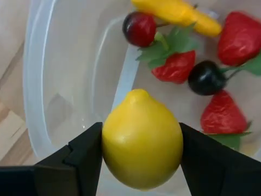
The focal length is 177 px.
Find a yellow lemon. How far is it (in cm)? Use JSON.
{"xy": [142, 138], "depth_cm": 7.8}
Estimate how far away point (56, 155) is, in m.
0.065
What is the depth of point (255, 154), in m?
0.183
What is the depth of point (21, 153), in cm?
23.7
